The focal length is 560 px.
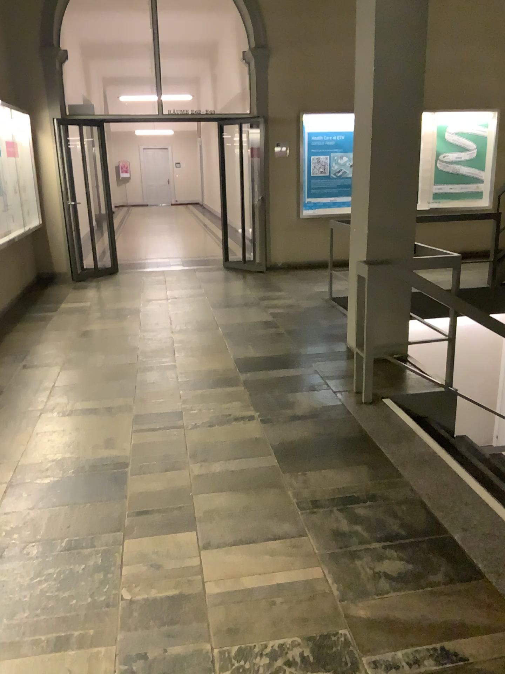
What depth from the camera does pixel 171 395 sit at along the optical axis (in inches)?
149

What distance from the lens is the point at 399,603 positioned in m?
1.96

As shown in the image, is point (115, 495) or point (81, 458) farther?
point (81, 458)

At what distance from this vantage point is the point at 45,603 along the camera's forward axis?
6.57 feet

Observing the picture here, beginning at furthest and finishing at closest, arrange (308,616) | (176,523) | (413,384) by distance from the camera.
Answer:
1. (413,384)
2. (176,523)
3. (308,616)

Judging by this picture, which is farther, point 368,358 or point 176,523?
point 368,358

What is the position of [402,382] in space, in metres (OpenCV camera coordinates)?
(1.07, 0.37, 3.96)

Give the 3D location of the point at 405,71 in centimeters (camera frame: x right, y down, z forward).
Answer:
(106, -179, 388)

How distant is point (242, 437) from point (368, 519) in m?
0.97

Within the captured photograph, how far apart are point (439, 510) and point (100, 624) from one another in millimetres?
1471

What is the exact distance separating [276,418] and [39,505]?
1429mm

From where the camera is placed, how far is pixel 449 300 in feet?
11.6

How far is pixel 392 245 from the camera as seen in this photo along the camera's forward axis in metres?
4.11

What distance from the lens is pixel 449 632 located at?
1.84 meters

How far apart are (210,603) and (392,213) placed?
3031 millimetres

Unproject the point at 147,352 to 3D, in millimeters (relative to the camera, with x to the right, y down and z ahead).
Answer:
(-863, 192, 4648)

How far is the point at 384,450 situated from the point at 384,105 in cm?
240

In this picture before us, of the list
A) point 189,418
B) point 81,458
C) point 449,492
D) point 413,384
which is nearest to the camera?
point 449,492

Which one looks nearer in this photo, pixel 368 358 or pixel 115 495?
pixel 115 495

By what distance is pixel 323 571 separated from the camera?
6.97 feet

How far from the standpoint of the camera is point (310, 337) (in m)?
4.93

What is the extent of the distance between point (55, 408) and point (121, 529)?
148 cm

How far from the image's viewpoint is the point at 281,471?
9.32ft
